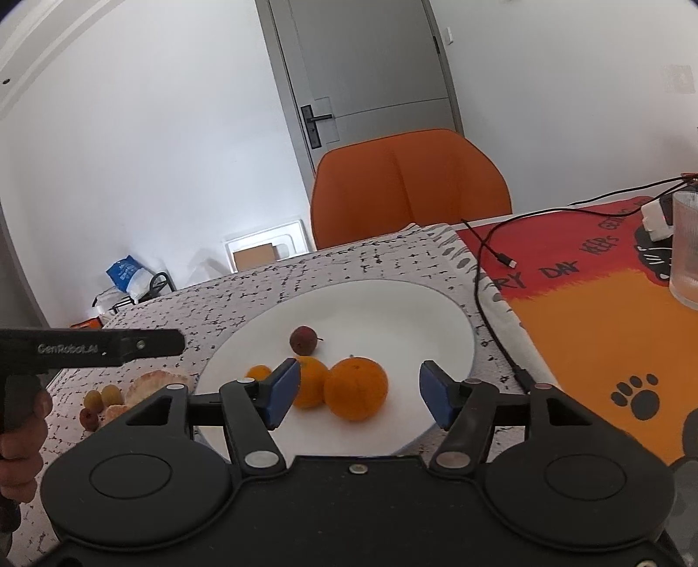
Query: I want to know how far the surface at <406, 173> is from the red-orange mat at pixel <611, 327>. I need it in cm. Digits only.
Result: 62.8
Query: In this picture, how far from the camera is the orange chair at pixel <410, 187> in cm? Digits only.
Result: 75.4
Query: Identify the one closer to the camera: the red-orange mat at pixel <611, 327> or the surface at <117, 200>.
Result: red-orange mat at pixel <611, 327>
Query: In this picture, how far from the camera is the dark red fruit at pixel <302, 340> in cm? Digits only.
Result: 26.6
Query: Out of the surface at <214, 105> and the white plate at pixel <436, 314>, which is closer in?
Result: white plate at pixel <436, 314>
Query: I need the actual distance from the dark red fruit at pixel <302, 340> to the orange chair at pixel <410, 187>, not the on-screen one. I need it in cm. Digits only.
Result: 59.1
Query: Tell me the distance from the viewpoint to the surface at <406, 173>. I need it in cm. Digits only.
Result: 74.9
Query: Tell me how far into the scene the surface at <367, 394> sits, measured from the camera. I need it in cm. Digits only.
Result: 18.7
